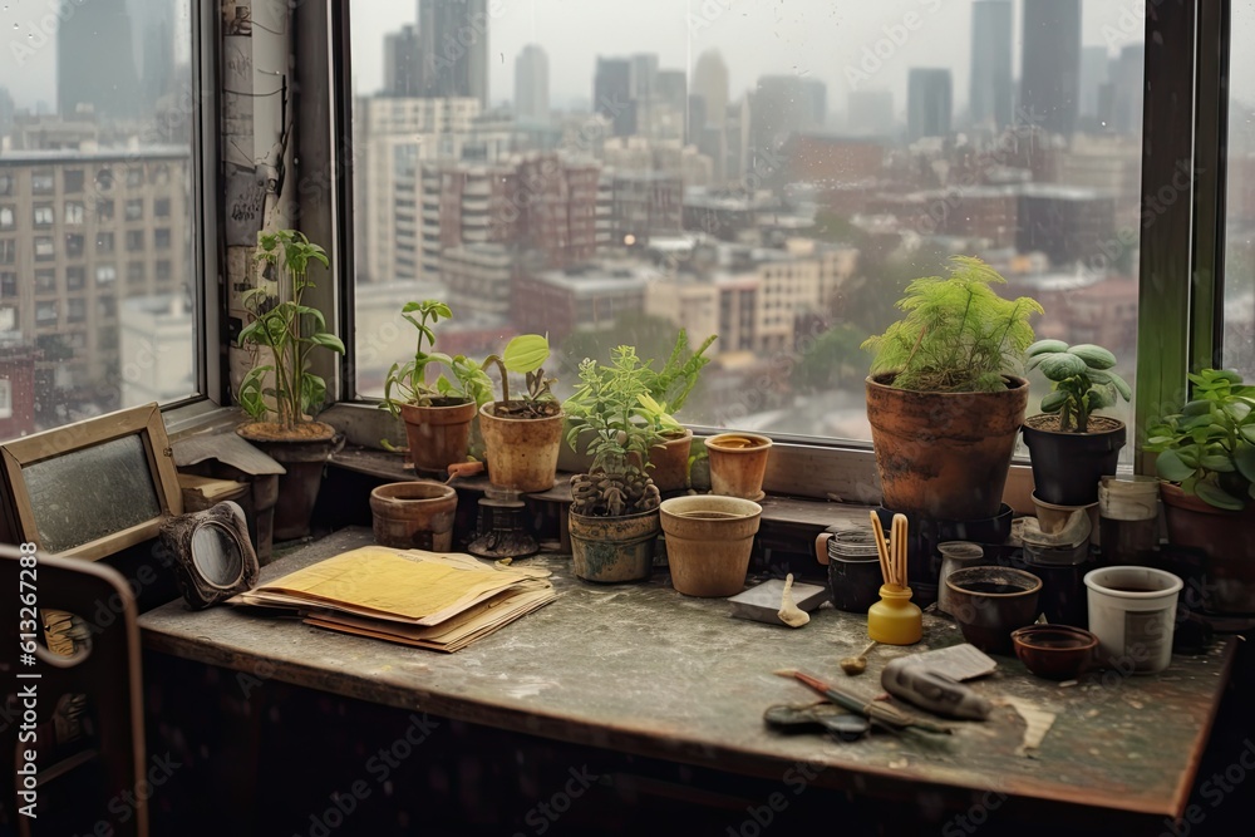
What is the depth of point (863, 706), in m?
2.043
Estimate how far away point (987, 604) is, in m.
2.320
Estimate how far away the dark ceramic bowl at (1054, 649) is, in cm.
222.1
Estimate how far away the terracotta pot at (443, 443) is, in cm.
307.2
